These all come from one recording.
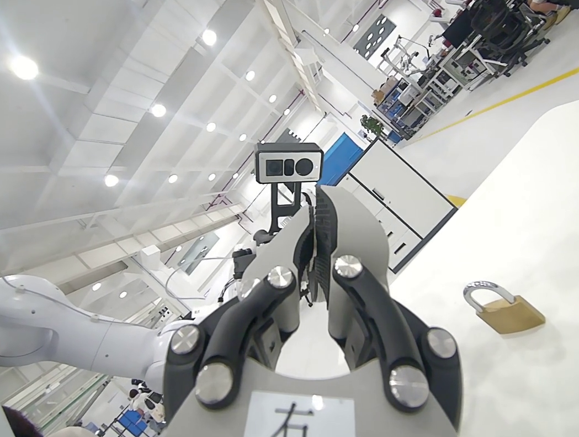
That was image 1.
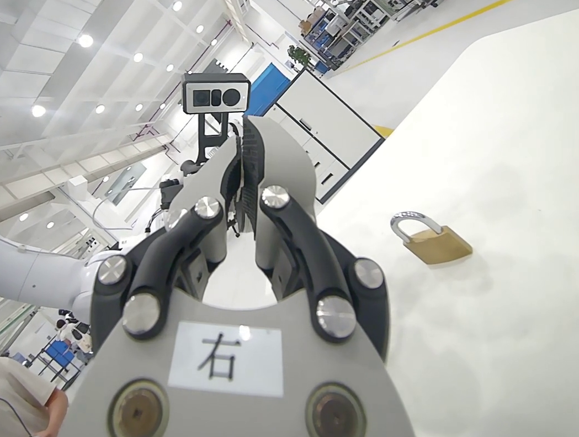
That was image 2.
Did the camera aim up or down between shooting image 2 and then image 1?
up
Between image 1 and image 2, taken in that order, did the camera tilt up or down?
down
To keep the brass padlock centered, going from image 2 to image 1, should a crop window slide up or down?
down
